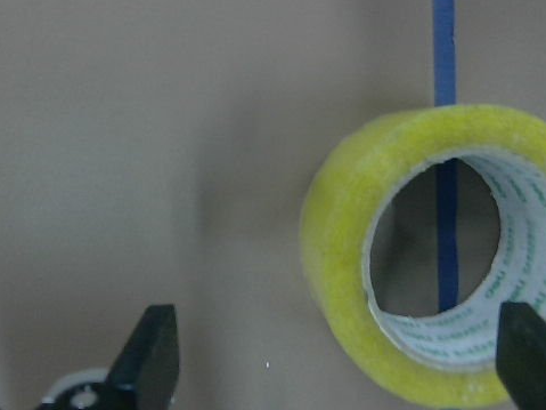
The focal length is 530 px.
### Checking: how far is the surface at [404, 9] from my camera right now in cm?
22.2

### For the surface at [521, 339] and the surface at [252, 395], which is farther from the camera?
surface at [252, 395]

### depth of the surface at [276, 3]
Give it in cm.
21.6

### Which is closer to where the photo was taken from, the surface at [194, 367] or the surface at [538, 136]?
surface at [538, 136]

### how far apart the surface at [538, 136] and the surface at [252, 395]
Give it in cm.
15.9

